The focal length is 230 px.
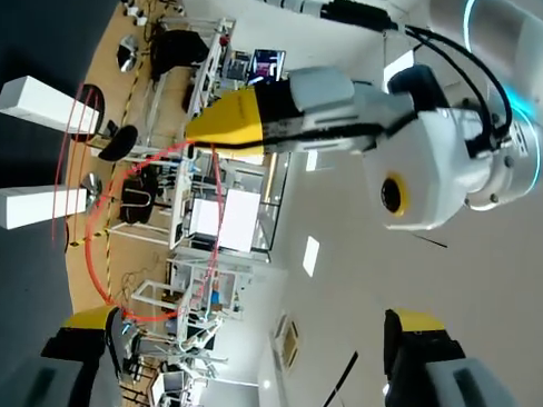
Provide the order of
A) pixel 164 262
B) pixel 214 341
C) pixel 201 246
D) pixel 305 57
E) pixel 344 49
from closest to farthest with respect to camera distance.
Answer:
1. pixel 344 49
2. pixel 305 57
3. pixel 164 262
4. pixel 214 341
5. pixel 201 246

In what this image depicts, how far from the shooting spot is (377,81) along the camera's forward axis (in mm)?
2450

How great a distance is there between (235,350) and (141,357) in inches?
133.35

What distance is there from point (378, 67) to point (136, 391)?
4991mm

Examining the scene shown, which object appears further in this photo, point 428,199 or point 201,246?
point 201,246

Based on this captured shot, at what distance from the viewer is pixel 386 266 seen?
6.196 feet

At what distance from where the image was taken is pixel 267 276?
4.924 m

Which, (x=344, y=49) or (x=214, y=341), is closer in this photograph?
(x=344, y=49)

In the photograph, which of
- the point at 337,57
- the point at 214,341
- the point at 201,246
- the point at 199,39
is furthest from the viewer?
the point at 201,246

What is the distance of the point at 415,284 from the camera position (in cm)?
145.7

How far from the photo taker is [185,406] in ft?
11.462

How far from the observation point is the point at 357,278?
7.618ft

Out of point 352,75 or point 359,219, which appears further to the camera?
point 352,75

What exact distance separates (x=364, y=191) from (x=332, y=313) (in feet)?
5.045

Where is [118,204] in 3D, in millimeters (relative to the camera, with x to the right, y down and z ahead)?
(-1600, -6, 2088)

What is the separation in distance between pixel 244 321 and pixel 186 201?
3.846 metres

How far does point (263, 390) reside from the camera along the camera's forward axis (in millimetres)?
4350

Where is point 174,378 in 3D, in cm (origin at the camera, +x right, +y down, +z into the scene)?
(-97.2, 181.4, 176.6)

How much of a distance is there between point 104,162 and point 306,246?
354.3 cm

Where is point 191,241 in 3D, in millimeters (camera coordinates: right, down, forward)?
(-2179, 1052, 6128)

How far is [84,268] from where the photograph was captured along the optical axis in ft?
4.959

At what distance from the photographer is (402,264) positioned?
167.9 cm

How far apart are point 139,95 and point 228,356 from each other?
5.842 metres
